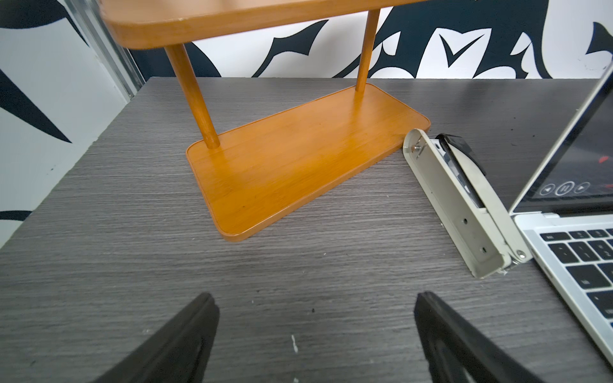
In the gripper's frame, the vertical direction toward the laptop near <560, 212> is down.
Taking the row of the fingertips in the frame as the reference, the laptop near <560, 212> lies above it.
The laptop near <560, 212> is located 271 millimeters from the end effector's fingertips.
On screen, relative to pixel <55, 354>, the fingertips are higher.
